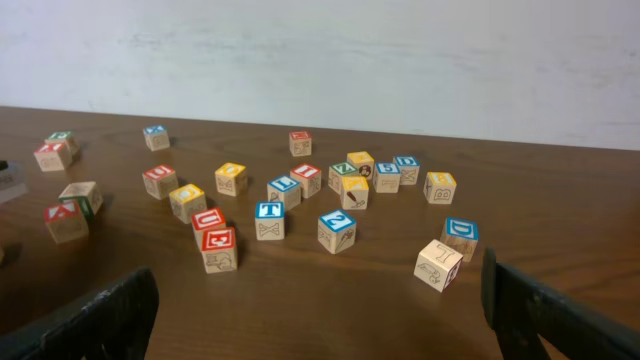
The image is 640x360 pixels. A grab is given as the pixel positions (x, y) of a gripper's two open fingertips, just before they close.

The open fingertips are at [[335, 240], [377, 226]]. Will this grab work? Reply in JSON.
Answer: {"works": false, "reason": "finger_hits_object"}

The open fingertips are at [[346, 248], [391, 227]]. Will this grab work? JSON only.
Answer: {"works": false, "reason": "finger_hits_object"}

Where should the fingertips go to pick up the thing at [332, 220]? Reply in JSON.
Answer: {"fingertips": [[308, 232], [364, 243]]}

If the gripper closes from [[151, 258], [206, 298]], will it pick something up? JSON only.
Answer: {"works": false, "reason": "misses"}

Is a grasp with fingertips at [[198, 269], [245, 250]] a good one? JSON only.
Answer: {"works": true}

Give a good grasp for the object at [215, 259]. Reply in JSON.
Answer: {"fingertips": [[188, 256], [243, 238]]}

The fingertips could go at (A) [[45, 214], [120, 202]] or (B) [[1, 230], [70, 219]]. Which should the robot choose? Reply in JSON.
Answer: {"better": "A", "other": "finger_hits_object"}

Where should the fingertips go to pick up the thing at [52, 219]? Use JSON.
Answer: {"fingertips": [[37, 241], [115, 196]]}

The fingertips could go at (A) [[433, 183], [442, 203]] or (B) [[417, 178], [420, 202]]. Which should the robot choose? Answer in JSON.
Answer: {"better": "A", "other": "slips"}

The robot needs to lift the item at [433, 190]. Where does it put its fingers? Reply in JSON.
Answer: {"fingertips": [[419, 185], [457, 199]]}

